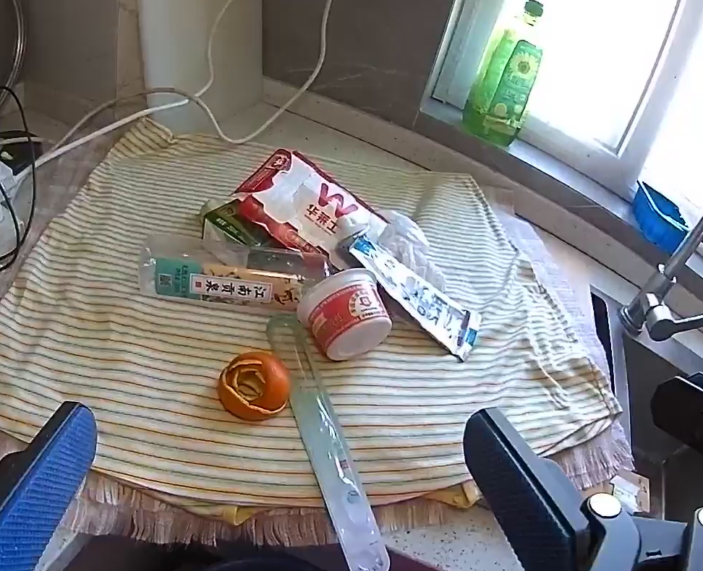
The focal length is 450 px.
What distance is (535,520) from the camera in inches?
3.07

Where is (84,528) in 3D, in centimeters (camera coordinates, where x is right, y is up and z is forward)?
(-16.7, -16.2, 22.1)

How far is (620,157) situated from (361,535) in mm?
772

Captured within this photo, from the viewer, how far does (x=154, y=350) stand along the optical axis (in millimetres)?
319

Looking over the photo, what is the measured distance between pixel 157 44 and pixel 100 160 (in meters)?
0.166

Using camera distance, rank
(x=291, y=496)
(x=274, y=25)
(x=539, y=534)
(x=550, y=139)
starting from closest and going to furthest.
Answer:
1. (x=539, y=534)
2. (x=291, y=496)
3. (x=274, y=25)
4. (x=550, y=139)

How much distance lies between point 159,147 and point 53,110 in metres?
0.221

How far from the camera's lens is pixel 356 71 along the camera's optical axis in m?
0.674

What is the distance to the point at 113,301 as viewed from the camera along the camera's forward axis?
1.106 feet

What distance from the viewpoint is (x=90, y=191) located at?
428 millimetres

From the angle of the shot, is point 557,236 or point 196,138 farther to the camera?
point 557,236

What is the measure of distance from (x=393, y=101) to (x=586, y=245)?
40.3 centimetres

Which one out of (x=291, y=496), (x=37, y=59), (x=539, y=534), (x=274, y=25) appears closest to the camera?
(x=539, y=534)

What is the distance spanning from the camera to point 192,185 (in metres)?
0.493

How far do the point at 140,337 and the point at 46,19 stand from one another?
1.746 ft

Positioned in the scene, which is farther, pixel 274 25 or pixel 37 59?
pixel 274 25

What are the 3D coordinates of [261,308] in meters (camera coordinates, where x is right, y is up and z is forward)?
(-0.079, -0.021, 0.387)

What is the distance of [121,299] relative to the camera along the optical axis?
0.341 meters

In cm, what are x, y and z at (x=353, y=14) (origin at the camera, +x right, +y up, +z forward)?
(1.9, 42.6, 61.5)

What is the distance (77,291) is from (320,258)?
0.700 feet

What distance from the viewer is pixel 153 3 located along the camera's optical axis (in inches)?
16.95

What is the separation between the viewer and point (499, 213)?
2.092ft

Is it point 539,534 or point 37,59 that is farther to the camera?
point 37,59
